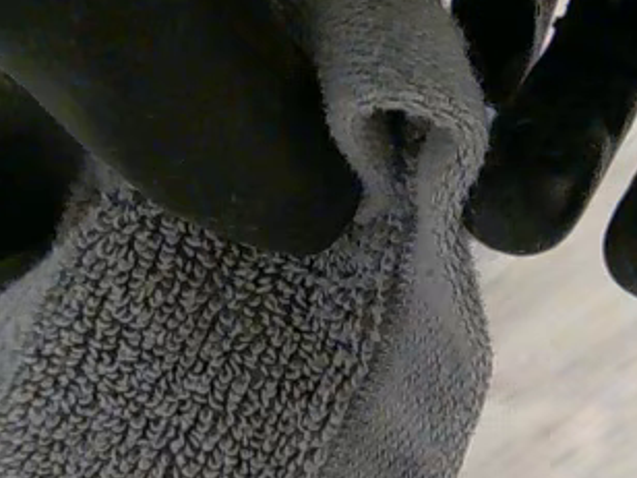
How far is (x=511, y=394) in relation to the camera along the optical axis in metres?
0.547

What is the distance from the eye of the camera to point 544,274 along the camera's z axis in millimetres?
594

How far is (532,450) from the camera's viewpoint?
519 millimetres

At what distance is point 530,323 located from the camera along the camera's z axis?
0.574 metres

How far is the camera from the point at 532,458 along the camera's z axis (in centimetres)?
51.6

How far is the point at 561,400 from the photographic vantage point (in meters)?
0.535

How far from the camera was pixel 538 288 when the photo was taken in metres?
0.588
